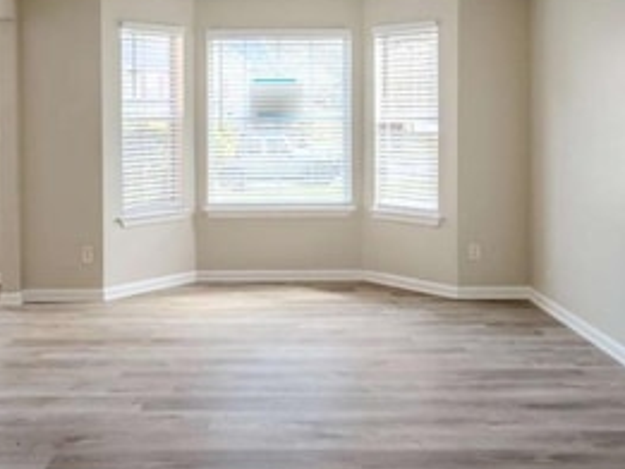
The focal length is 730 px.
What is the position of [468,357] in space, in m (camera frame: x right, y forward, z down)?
(0.85, 4.24, 0.65)

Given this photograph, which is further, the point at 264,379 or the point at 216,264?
the point at 216,264

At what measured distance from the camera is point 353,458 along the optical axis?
3.03 meters

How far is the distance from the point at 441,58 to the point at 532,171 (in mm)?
1049

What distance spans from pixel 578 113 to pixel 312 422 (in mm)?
2575

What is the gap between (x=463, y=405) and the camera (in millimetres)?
3576

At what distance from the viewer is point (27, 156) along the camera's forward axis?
203 inches

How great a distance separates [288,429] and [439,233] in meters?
2.70

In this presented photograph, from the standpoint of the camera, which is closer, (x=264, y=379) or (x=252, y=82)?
(x=264, y=379)

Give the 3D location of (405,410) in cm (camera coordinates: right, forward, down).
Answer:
(41, 351, 78)

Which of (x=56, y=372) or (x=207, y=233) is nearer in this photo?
(x=56, y=372)

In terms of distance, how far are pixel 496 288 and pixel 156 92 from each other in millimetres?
2962

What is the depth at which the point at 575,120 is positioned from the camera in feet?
15.1

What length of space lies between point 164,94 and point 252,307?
181 cm

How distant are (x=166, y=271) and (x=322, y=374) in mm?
2285

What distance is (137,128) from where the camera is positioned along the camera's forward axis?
548 centimetres

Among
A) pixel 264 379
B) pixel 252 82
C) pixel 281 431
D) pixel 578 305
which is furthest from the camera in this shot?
pixel 252 82

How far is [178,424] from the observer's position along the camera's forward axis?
3.30 m

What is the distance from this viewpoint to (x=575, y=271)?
4.80 metres

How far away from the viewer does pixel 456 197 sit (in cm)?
545

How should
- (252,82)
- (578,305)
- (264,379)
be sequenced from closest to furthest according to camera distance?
(264,379), (578,305), (252,82)

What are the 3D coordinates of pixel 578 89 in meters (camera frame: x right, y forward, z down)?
(1.63, 4.54, -0.91)

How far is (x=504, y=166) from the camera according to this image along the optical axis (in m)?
5.41
